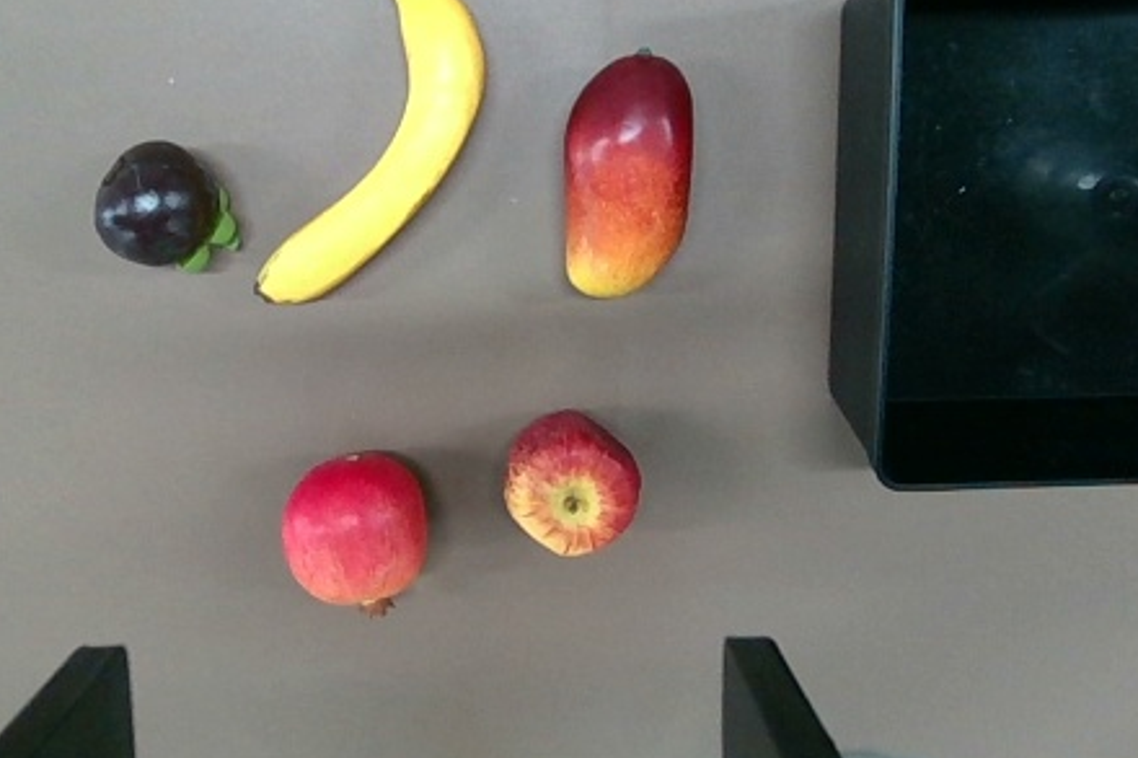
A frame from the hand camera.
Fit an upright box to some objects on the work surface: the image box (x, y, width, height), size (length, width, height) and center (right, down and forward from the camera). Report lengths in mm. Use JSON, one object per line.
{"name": "red apple", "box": [504, 409, 137, 147], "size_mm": [66, 63, 64], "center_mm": [-1, 45, 537]}

